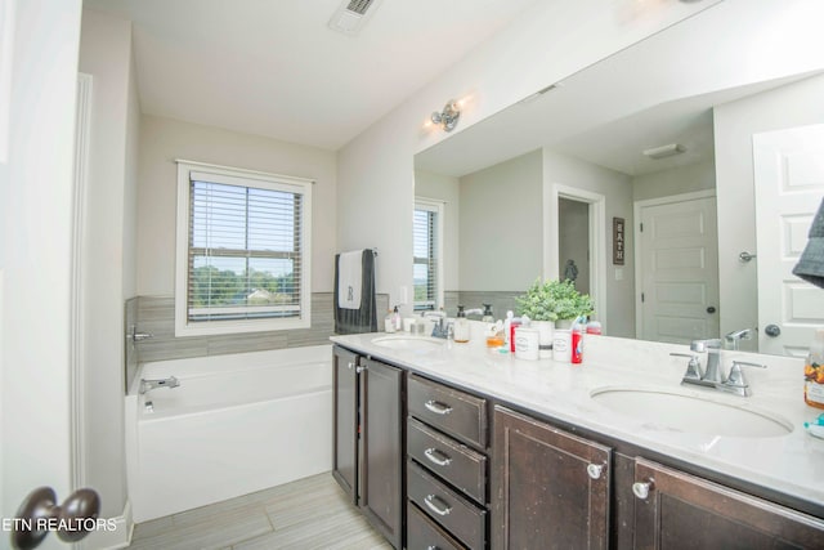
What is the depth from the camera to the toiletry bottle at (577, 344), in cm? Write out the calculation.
Edges: (577, 320), (577, 364)
Real size across the view: about 17.3 cm
Apparent size = 364 - 320 = 44 px
Focal length: about 370 px
Distance = focal length * real size / apparent size = 370 * 17.3 / 44 = 145.5 cm
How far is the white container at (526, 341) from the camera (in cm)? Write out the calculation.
Edges: (526, 327), (526, 360)
Real size across the view: about 13.7 cm
Apparent size = 360 - 327 = 33 px
Distance = focal length * real size / apparent size = 370 * 13.7 / 33 = 153.6 cm
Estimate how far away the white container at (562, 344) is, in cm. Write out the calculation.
Edges: (562, 329), (561, 362)
Real size across the view: about 13.1 cm
Apparent size = sqrt((562 - 561)^2 + (362 - 329)^2) = 33 px
Distance = focal length * real size / apparent size = 370 * 13.1 / 33 = 146.9 cm
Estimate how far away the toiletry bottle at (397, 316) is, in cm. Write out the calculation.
Edges: (395, 305), (398, 331)
Real size across the view: about 17.9 cm
Apparent size = sqrt((398 - 395)^2 + (331 - 305)^2) = 26 px
Distance = focal length * real size / apparent size = 370 * 17.9 / 26 = 254.7 cm
